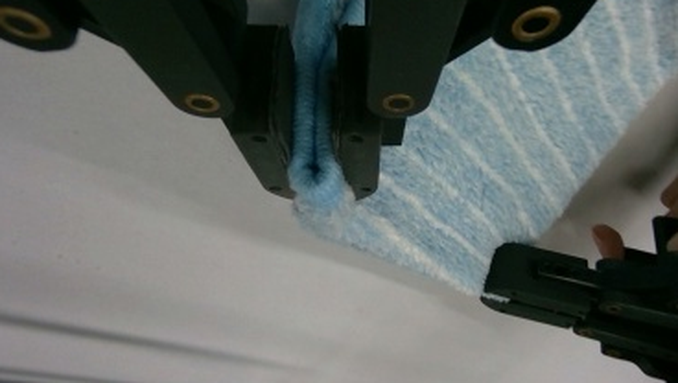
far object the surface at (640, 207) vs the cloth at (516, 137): the surface at (640, 207)
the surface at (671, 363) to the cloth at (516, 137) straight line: 131 millimetres
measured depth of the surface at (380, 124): 74 millimetres
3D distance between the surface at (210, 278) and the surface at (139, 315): 26 millimetres
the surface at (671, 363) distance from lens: 170 millimetres
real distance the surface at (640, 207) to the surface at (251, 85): 263 millimetres
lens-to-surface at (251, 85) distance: 76 millimetres
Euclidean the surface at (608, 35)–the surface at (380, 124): 106 millimetres
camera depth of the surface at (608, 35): 128 millimetres
